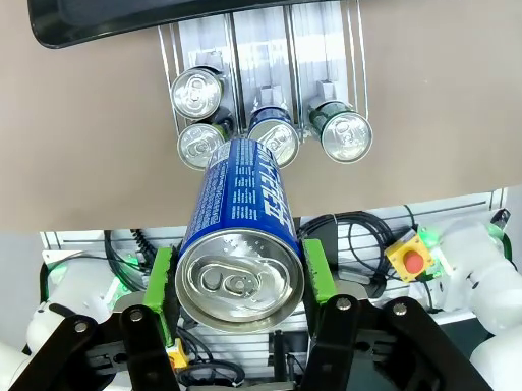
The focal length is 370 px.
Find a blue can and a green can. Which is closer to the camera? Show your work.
Blue can: at (239, 278), depth: about 12.8 cm
Green can: at (344, 132), depth: about 34.5 cm
Compare the depths: 12.8 < 34.5
Closer: blue can
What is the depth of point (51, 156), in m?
0.557
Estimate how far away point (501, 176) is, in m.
0.467
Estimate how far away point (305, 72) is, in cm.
45.9
